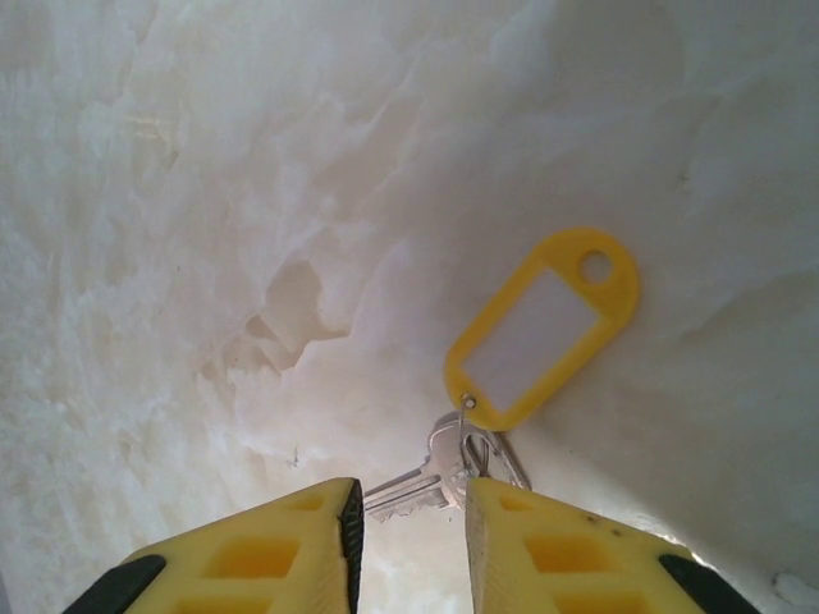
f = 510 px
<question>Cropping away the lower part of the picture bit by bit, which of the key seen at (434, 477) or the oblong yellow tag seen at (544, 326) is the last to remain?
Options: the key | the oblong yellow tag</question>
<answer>the oblong yellow tag</answer>
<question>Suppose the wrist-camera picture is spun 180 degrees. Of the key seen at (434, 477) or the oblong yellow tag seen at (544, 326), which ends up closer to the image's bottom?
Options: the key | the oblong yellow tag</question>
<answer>the oblong yellow tag</answer>
